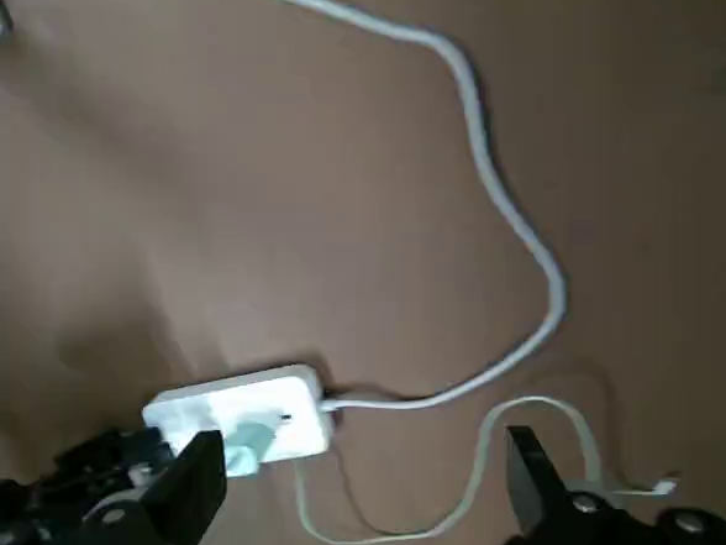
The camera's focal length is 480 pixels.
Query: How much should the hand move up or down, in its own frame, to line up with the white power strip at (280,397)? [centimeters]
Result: You'd move 10.9 cm down.
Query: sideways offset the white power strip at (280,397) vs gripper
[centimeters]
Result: 10.4 cm to the left, approximately.
